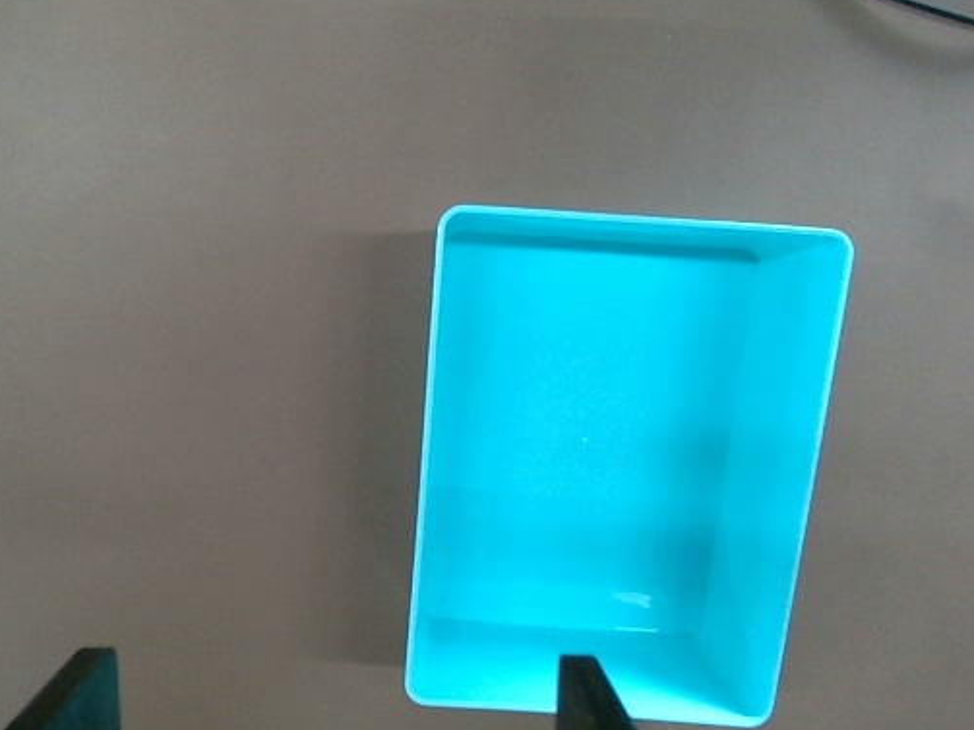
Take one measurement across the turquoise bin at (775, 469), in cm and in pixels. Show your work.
True size ≈ 26.0 cm
Edges: (423, 452), (815, 481)
Size in the image = √((815 − 423)² + (481 − 452)²) = 393 px
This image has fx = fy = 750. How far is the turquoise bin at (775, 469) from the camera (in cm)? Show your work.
Depth = focal length × true size ÷ size in the image = 750 × 26.0 ÷ 393 = 49.6 cm
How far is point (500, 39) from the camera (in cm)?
50.7
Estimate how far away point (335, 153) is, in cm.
52.4
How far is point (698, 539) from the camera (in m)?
0.570
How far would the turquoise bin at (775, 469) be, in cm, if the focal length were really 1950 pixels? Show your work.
Depth = focal length × true size ÷ size in the image = 1950 × 26.0 ÷ 393 = 129.0 cm
